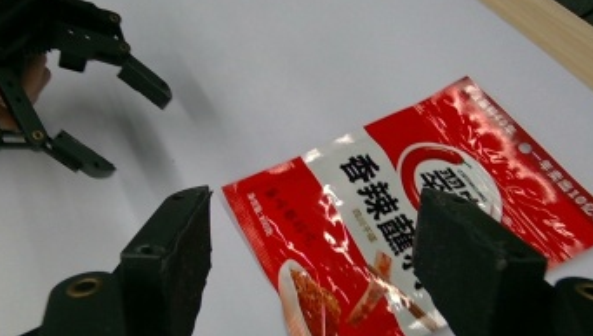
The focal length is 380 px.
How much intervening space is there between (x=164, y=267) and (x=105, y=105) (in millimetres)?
338

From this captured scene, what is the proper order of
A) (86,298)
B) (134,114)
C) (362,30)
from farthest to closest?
(362,30) > (134,114) > (86,298)

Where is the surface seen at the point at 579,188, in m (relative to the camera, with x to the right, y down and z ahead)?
(0.196, 0.015, 0.271)

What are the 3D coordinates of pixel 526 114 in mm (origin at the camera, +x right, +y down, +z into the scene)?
(187, -44, 320)

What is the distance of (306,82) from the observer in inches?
13.71

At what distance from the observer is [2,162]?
0.330m

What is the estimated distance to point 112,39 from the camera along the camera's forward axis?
26.2 cm

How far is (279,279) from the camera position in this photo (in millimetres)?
257

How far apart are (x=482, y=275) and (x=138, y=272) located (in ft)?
0.210

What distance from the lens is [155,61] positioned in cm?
37.4

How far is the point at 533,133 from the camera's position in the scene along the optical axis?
31.2cm

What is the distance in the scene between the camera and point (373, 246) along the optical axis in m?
0.260

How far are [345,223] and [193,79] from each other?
203mm

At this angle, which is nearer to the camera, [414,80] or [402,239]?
[402,239]

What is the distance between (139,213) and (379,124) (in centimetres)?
20.9

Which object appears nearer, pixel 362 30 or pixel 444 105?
pixel 444 105

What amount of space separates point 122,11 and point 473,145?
381mm

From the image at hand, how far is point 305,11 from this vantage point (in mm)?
393

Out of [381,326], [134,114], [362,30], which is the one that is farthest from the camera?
[362,30]

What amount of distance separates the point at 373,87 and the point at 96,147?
0.252 metres

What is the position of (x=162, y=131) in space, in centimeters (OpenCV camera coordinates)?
(-12.0, -3.3, 33.4)

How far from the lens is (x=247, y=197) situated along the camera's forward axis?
0.284m

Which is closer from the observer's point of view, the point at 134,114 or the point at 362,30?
the point at 134,114
